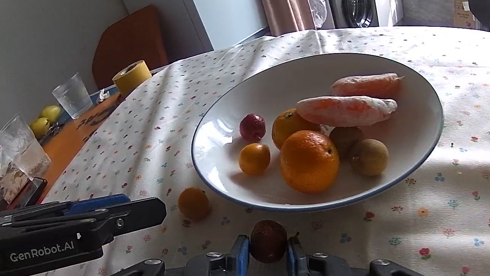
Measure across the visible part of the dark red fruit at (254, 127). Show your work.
Real span ≈ 2.4 cm
Endpoints: (239, 127), (265, 127)
Span in pixels = 265 − 239 = 26 px
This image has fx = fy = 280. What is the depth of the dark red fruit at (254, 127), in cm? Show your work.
Depth = focal length × real span / span in pixels = 280 × 2.4 / 26 = 25.8 cm
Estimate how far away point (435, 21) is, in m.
1.98
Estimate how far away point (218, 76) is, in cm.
42.8
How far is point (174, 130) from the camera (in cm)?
33.7
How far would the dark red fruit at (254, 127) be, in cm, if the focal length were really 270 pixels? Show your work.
Depth = focal length × real span / span in pixels = 270 × 2.4 / 26 = 24.9 cm
